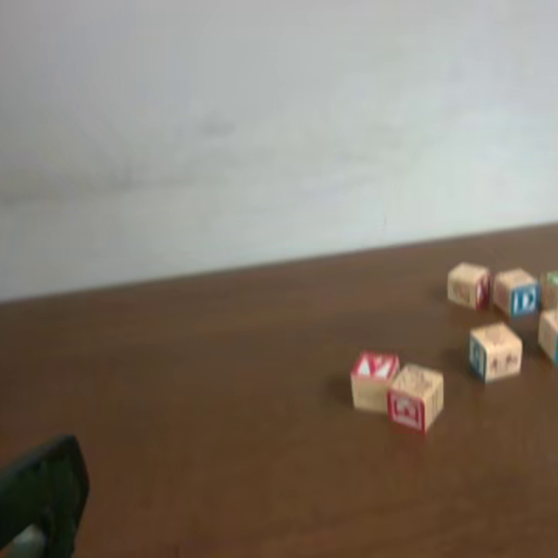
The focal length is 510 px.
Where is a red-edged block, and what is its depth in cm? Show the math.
Location: (377, 366)
Edge pixels: (363, 410), (380, 353)
Apparent size = √((380 − 363)² + (410 − 353)²) = 59 px
Physical size ≈ 4.4 cm
Depth = focal length × physical size ÷ apparent size = 510 × 4.4 ÷ 59 = 38.0 cm
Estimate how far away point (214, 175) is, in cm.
58.6
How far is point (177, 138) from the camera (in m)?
0.563
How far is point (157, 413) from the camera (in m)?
0.399
